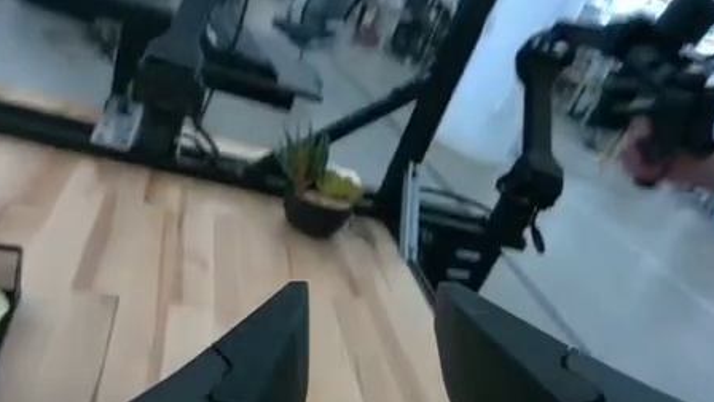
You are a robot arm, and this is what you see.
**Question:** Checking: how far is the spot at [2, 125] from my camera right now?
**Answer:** 697 millimetres

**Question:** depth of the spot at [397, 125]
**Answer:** 904 millimetres

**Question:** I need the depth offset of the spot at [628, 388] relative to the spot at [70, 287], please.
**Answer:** -410 millimetres

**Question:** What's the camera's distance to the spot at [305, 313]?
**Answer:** 93 millimetres

